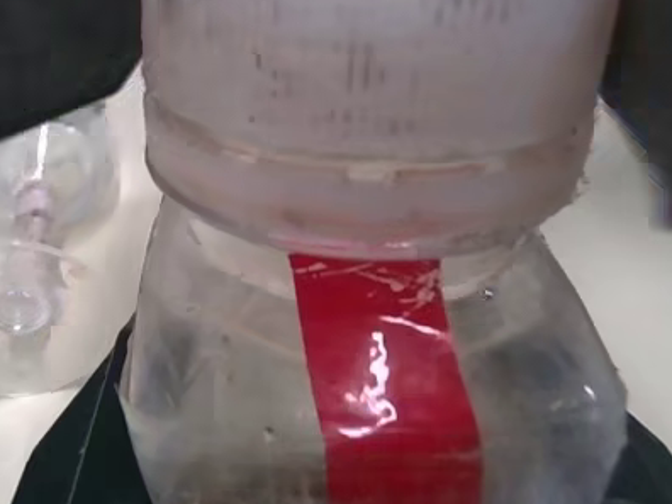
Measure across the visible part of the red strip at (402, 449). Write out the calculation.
Physical size ≈ 1.2 cm
Endpoints: (326, 459), (479, 441)
Size in pixels = sqrt((479 - 326)^2 + (459 - 441)^2) = 154 px
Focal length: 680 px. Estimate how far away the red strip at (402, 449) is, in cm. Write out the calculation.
Distance = focal length * physical size / size in pixels = 680 * 1.2 / 154 = 5.3 cm
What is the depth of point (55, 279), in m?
0.298
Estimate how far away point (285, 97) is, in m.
0.052
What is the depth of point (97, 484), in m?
0.061
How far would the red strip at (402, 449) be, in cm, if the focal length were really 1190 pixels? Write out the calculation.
Distance = focal length * physical size / size in pixels = 1190 * 1.2 / 154 = 9.3 cm
